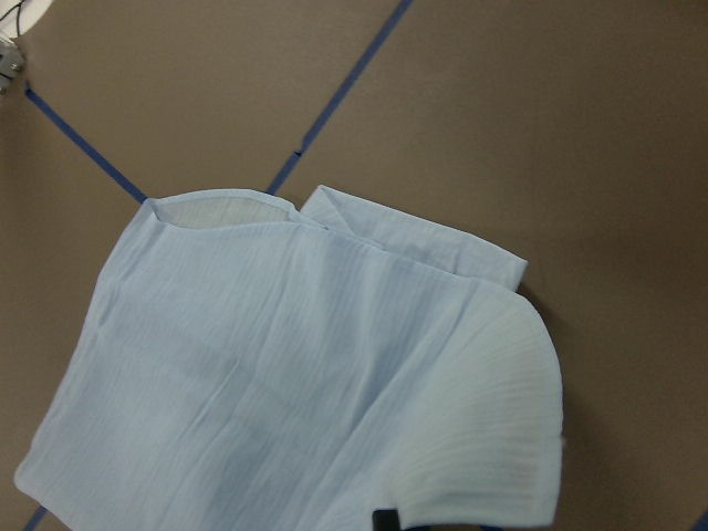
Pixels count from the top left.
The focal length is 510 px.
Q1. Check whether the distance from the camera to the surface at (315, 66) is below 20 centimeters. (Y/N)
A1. N.

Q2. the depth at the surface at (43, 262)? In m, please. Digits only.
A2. 0.545

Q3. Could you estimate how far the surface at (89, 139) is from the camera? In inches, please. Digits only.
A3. 21.7

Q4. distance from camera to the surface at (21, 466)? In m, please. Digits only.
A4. 0.506

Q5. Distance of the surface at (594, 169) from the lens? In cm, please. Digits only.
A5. 37.1

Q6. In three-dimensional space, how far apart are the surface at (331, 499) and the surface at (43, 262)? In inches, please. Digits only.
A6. 15.5

